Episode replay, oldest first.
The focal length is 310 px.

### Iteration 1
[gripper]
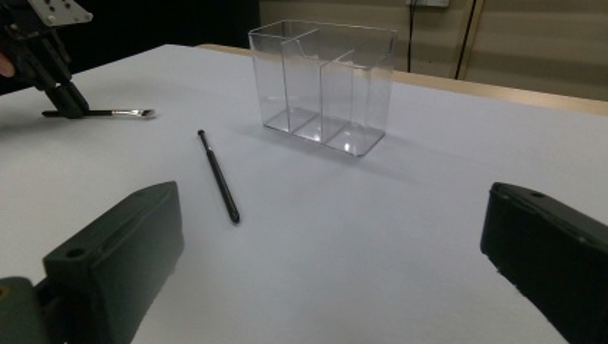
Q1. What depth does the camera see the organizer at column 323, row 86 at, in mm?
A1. 272 millimeters


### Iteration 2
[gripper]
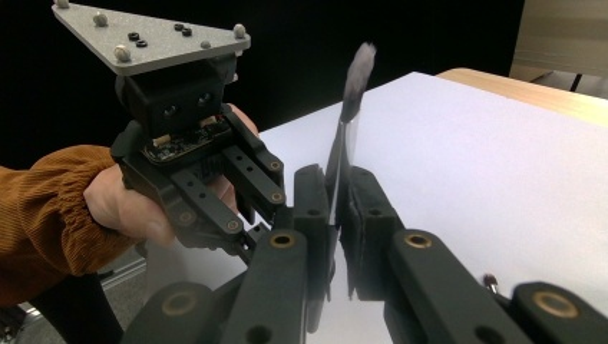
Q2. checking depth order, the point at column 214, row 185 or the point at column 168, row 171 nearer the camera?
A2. the point at column 168, row 171

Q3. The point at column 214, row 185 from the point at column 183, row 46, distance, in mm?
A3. 84 millimeters

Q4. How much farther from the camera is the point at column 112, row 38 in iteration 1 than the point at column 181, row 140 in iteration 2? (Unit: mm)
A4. 696 millimeters

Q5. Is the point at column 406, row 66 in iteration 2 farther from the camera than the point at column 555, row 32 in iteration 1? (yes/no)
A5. no


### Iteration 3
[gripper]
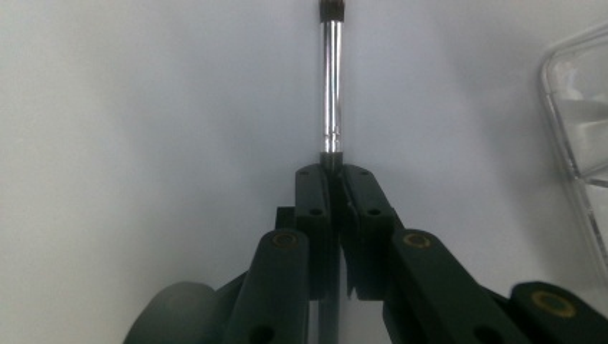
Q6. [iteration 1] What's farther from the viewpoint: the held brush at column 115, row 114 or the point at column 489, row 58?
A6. the point at column 489, row 58

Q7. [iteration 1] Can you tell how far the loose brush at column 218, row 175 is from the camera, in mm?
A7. 272 millimeters

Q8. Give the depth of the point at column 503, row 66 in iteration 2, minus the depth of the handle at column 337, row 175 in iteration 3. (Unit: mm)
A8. 1081 millimeters

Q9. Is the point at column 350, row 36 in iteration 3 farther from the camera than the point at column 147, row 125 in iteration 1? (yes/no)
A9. no

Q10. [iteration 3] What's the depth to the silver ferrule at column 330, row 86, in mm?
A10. 101 millimeters

